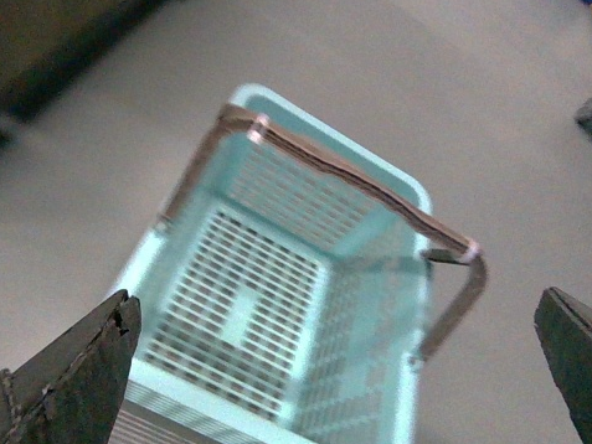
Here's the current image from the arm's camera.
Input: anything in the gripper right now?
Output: nothing, jaws are open
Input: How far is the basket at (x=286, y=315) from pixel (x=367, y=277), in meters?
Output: About 0.127 meters
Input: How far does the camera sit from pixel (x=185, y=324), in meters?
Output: About 0.628 meters
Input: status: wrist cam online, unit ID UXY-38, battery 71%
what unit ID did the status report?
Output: The unit ID is UXY-38.
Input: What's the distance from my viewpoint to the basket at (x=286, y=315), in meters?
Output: About 0.696 meters
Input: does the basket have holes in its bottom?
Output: yes, a grid of them
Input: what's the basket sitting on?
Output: the grey floor or surface
